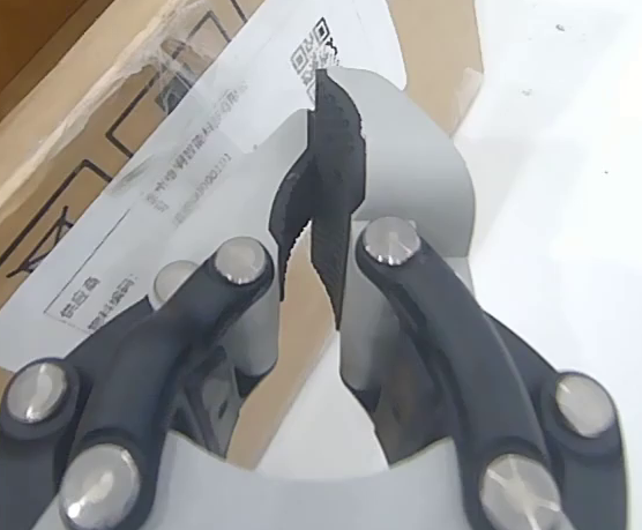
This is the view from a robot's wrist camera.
whats closer to the camera the spot at pixel (575, 403) or the spot at pixel (588, 213)
Answer in a sentence.
Answer:
The spot at pixel (575, 403) is nearer the lens.
Tell me how far it is between the spot at pixel (67, 424) and the spot at pixel (246, 372). Give it in millimeters. Answer in a sentence.
Answer:
The distance is about 28 millimeters.
Measure the straight-line distance from the spot at pixel (588, 213) to the spot at pixel (575, 403). Give it in millimeters. Tell me briefly.
Answer:
Just about 165 millimeters.
Please tell me the depth of the spot at pixel (246, 372) as seen from the camera. Give it in millimeters. Tell me briefly.
Answer:
Depth: 93 millimeters.
farther from camera: the spot at pixel (243, 44) than the spot at pixel (618, 142)? Return a boolean.
Answer:
false
How far off is the spot at pixel (67, 424) from whoever took this picture? Give it in millimeters. Answer in a sentence.
Answer:
I'd say 72 millimeters.
Estimate depth: the spot at pixel (233, 515). Give it in millimeters. Answer in a sentence.
Answer:
The spot at pixel (233, 515) sits about 65 millimeters away.
Length of the straight line joining the spot at pixel (618, 142) and the spot at pixel (243, 44)? Give it in millimeters. Tell me briefly.
Answer:
About 175 millimeters, straight-line.
